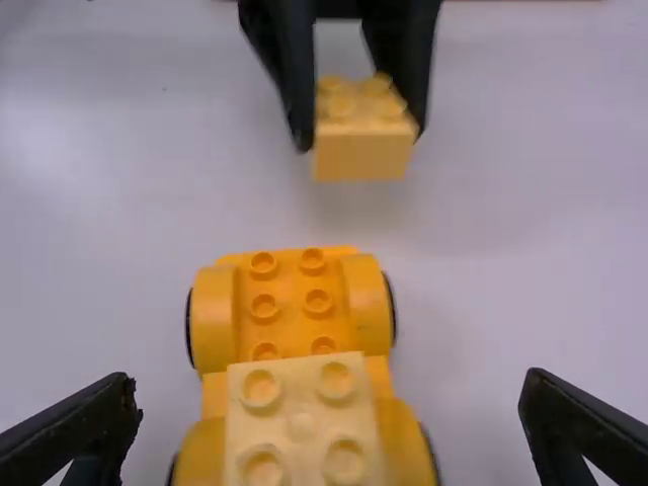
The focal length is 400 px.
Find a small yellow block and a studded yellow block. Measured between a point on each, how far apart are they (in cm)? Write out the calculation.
Small yellow block: at (302, 424), depth ≈ 8.3 cm
Studded yellow block: at (366, 127), depth ≈ 12.5 cm
Gap in the image plane ≈ 7.7 cm
Depth gap = 12.5 − 8.3 = 4.2 cm
Total distance = √(gap in the image plane² + depth gap²) = √(7.7² + 4.2²) = 8.8 cm
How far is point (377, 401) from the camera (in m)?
0.097
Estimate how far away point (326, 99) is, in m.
0.134
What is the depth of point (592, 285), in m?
0.155
